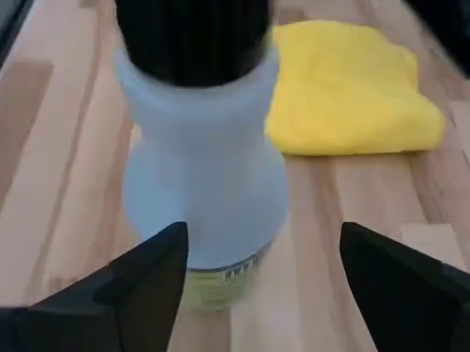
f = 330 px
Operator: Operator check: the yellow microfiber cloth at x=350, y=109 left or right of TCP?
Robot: The answer is right.
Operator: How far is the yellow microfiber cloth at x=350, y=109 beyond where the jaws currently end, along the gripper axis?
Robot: About 0.202m along the axis.
